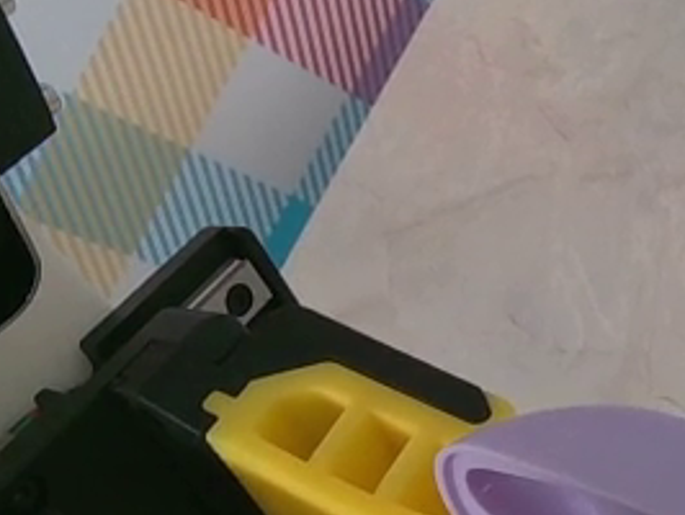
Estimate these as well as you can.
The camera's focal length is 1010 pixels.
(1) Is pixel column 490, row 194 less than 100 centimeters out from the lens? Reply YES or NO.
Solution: YES.
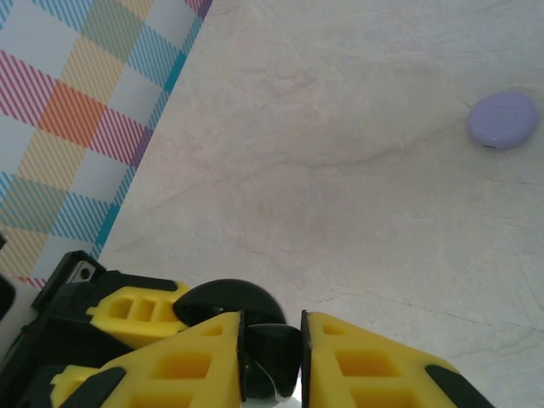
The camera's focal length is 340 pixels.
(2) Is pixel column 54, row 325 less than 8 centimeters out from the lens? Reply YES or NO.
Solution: NO.
